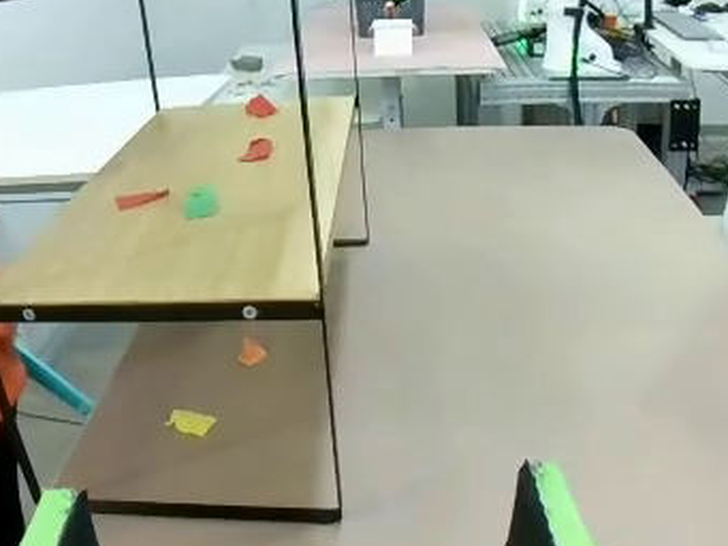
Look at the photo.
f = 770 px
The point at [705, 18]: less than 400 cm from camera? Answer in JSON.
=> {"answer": true}
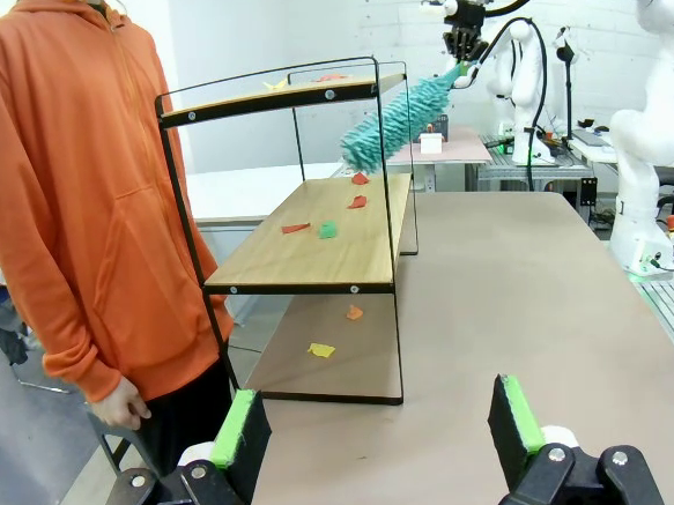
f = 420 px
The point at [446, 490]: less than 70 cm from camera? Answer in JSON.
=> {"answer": true}
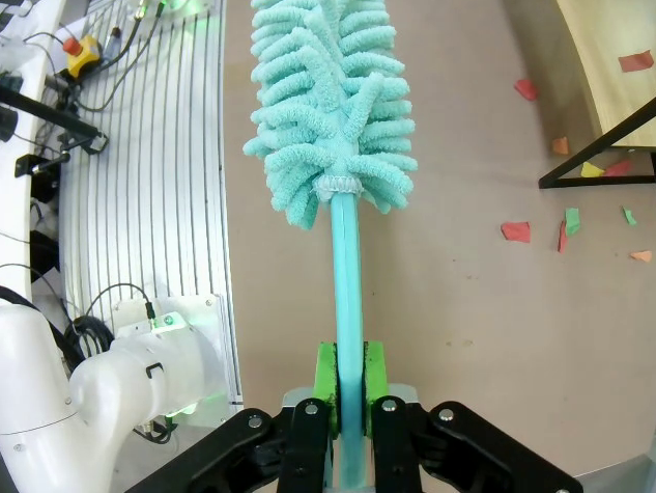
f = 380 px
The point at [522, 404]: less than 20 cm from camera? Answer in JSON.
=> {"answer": false}
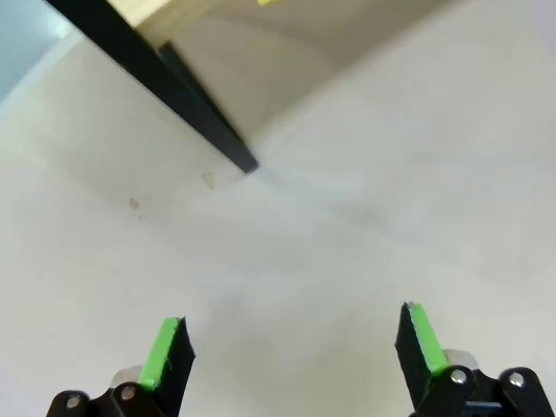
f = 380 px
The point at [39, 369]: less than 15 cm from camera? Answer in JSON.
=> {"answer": false}
